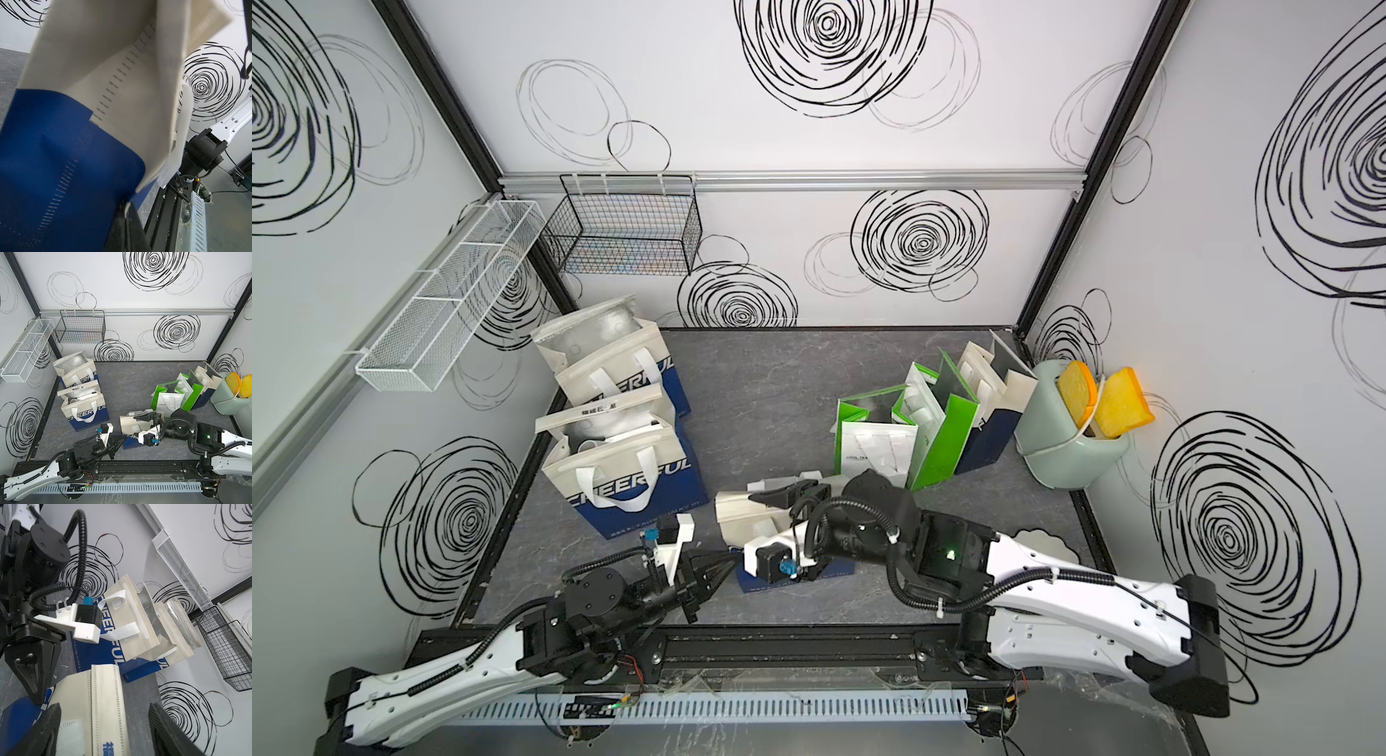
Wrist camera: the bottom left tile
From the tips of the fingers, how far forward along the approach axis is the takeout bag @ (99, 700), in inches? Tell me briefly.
1.3 inches from the fingertips.
